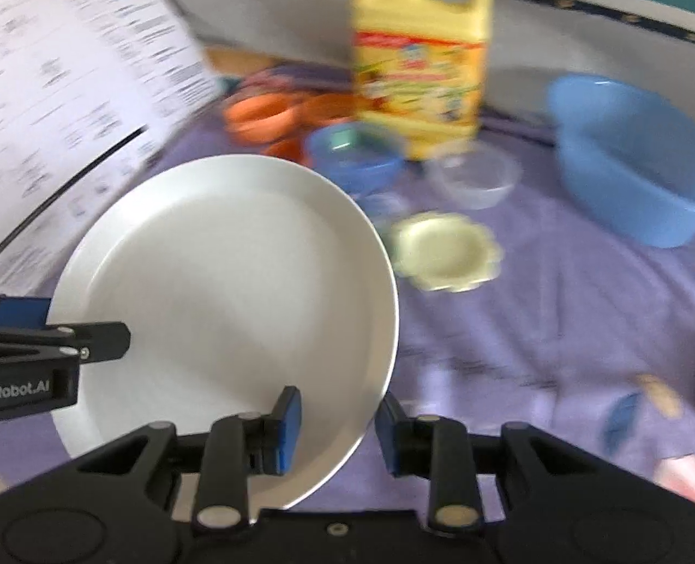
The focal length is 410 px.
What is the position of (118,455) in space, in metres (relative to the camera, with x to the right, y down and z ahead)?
(-0.049, 0.037, 0.072)

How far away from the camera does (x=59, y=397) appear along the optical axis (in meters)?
0.119

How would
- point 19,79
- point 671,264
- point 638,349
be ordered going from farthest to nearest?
1. point 19,79
2. point 671,264
3. point 638,349

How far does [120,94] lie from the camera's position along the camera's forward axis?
500mm

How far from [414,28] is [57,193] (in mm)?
472

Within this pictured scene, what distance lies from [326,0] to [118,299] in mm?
529

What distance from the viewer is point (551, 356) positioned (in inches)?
11.21

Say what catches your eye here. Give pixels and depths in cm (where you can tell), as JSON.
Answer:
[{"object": "yellow detergent jug", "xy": [423, 61], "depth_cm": 39.6}, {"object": "pale yellow scalloped plate", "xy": [447, 257], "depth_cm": 35.8}, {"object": "clear bowl", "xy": [474, 178]}, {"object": "blue basin", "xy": [643, 159], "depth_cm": 45.1}, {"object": "blue bowl", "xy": [354, 156]}]

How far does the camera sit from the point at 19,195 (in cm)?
37.6

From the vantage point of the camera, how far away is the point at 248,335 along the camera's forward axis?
0.581 ft

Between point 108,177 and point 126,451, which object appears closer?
point 126,451

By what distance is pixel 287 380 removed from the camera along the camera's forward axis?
16.4 cm

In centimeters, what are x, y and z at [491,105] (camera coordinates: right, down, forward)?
(20.1, -24.7, 50.4)

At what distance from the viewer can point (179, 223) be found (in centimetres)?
19.6

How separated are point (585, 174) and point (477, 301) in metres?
0.199

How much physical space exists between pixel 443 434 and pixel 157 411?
13.3 centimetres

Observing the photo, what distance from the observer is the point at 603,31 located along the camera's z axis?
38.5 centimetres

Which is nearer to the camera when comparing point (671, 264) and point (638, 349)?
point (638, 349)
